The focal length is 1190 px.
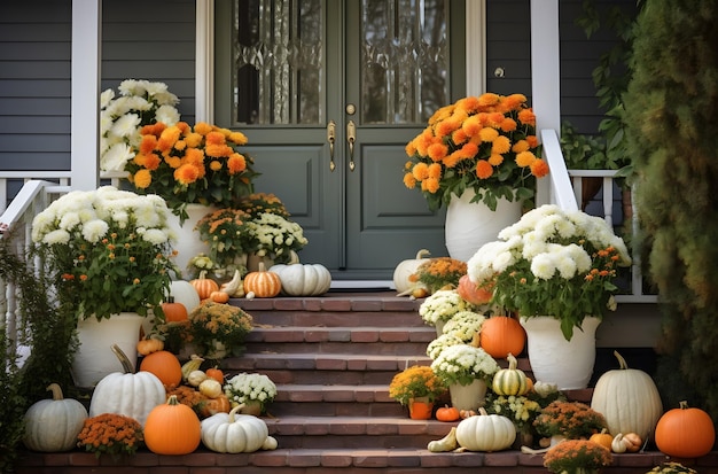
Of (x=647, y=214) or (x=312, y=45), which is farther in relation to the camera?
(x=312, y=45)

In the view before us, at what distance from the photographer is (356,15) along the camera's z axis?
823cm

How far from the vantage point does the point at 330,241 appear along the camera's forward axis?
8.19m

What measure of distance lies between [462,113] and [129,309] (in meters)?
2.32

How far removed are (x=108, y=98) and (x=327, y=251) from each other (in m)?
1.79

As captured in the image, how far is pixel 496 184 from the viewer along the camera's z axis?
711 cm

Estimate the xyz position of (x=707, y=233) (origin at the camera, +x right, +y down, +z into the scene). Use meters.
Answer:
(1.64, -0.02, 5.61)

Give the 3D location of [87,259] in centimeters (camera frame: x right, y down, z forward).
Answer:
(-137, 12, 600)

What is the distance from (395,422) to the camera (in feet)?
19.1

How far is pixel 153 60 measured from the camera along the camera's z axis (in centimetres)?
818

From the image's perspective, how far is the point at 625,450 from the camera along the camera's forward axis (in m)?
5.57

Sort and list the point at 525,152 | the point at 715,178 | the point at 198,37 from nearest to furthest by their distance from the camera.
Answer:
1. the point at 715,178
2. the point at 525,152
3. the point at 198,37

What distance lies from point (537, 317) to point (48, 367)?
2429 millimetres

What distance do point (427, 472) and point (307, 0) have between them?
3.98m

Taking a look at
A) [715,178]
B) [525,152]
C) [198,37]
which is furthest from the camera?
[198,37]

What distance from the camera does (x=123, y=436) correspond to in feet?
17.7

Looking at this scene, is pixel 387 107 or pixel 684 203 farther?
pixel 387 107

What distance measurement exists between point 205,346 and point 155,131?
1.71 meters

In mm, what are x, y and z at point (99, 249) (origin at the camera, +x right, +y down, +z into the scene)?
(-1307, 63, 5984)

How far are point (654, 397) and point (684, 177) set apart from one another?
3.50ft

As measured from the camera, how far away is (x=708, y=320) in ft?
18.6

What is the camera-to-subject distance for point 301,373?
6328 millimetres

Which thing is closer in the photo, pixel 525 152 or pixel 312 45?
pixel 525 152
